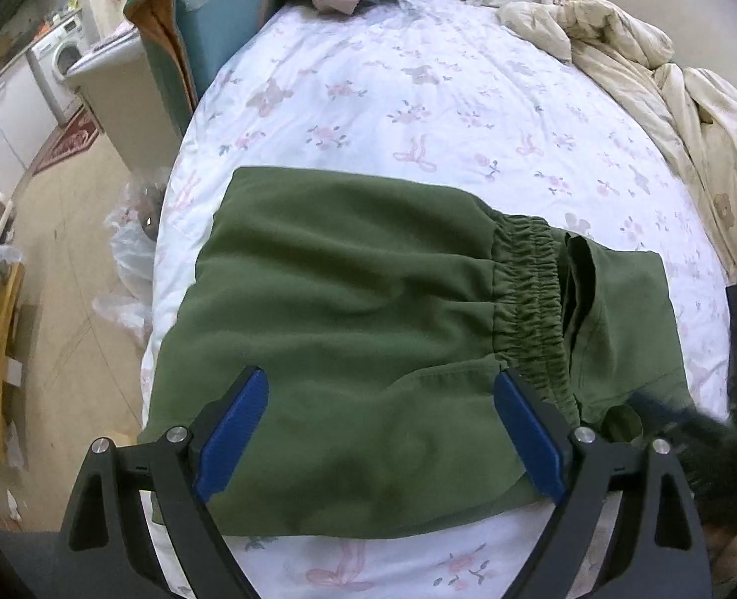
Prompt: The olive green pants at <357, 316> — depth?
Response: 177 mm

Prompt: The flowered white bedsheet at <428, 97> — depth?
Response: 350 mm

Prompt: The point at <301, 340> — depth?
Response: 164 mm

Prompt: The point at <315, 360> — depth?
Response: 164 mm

